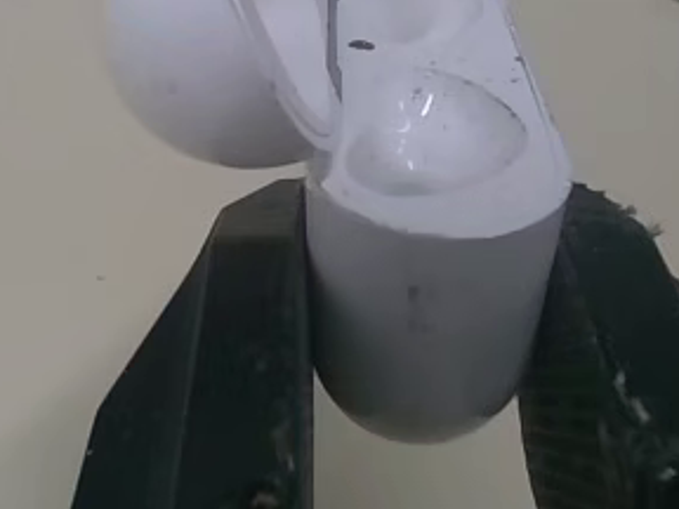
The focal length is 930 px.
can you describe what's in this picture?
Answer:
a white, rounded plastic case with its lid open sits between two dark gripper fingers. there's a smooth hollow inside it, with a few dark specks on the white plastic. the background is a plain, pale beige surface.
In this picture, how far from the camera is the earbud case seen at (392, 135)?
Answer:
0.073 meters
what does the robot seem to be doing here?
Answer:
gripping a small white case
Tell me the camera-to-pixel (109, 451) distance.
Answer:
0.065 meters
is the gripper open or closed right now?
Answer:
it's partly open, with its fingers closed around the white object.
